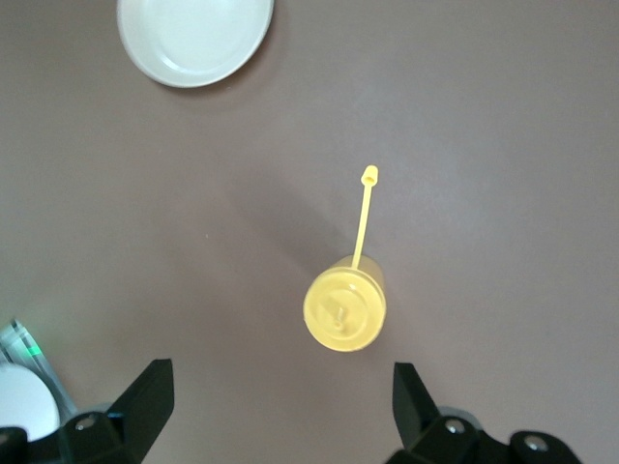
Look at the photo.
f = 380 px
1. Camera distance of the surface at <6, 201>?
It's about 532 millimeters away.
2. Estimate the real-world distance between the surface at <5, 252> and the surface at <6, 201>.
74 millimeters
3. The surface at <349, 252> or the surface at <5, 252>, which one's closer?
The surface at <349, 252>.
4. Range to the surface at <135, 79>?
It's roughly 489 millimeters from the lens.
